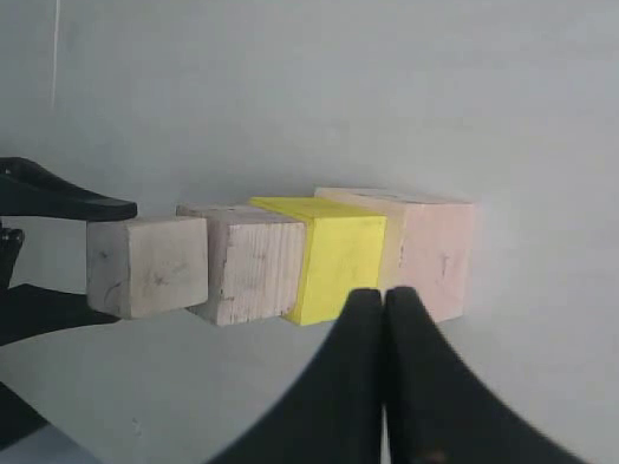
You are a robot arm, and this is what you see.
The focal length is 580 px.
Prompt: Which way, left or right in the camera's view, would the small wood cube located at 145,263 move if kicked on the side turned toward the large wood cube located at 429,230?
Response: Left

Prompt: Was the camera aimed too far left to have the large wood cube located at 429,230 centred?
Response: Yes

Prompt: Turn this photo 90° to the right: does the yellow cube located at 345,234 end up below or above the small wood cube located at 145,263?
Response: Below

